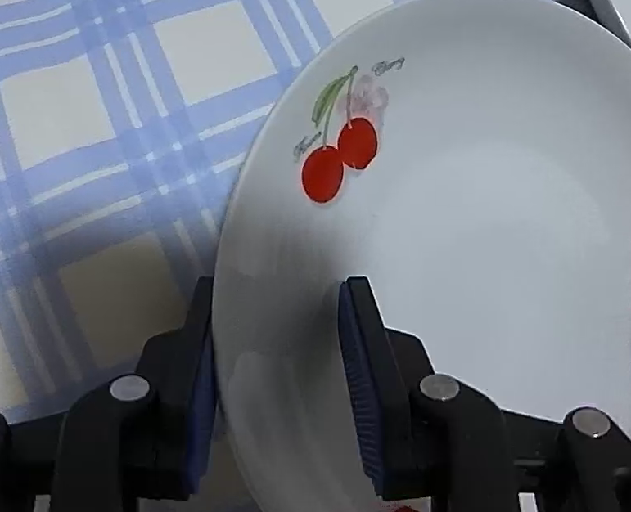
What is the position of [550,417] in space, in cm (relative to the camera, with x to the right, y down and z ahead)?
(7.5, 5.4, 14.4)

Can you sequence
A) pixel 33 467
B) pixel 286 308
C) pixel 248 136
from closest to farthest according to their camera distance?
pixel 33 467, pixel 286 308, pixel 248 136

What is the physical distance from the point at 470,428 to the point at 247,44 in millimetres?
121

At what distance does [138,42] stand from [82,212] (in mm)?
53

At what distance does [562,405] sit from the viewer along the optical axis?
145mm

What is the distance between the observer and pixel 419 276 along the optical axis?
14.1cm

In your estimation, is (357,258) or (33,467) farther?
(357,258)

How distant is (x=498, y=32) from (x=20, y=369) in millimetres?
165

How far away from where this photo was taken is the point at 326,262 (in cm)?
12.7

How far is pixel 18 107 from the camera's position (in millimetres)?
120

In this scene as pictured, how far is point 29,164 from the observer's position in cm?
12.0

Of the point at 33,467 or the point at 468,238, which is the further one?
the point at 468,238

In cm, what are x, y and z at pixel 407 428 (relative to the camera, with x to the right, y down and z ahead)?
(1.4, 2.7, 7.5)

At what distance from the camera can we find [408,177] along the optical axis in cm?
14.0

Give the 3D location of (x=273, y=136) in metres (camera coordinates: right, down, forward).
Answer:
(-0.009, -0.027, 0.111)

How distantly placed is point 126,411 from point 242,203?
51 millimetres

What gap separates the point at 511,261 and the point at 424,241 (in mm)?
31

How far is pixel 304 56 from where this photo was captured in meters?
0.14

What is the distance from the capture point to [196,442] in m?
0.08

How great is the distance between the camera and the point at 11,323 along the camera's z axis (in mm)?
115

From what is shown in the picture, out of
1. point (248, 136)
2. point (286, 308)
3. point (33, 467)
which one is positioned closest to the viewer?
point (33, 467)

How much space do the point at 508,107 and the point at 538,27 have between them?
2.7cm
